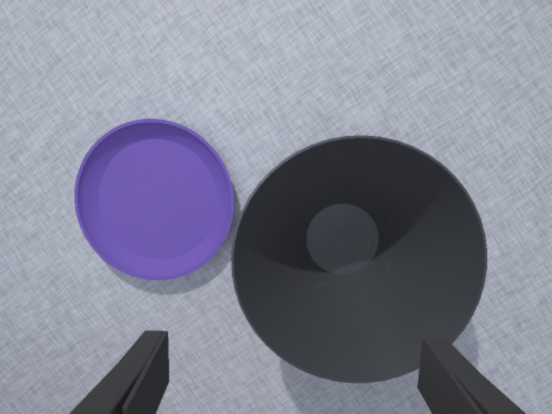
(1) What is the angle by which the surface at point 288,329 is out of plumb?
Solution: 31°
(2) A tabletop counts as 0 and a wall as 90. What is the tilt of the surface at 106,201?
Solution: 0°
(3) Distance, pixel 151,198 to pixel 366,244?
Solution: 7.3 inches
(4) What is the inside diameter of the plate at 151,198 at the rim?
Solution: 5.1 inches
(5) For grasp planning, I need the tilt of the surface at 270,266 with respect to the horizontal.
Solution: 58°
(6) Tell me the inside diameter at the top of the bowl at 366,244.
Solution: 6.2 inches
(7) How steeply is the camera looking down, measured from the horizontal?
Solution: 83°
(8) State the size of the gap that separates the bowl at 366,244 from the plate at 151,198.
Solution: 1.8 inches
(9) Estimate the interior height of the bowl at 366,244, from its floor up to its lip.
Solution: 3.1 inches
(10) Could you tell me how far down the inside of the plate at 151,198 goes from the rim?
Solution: 0.4 inches
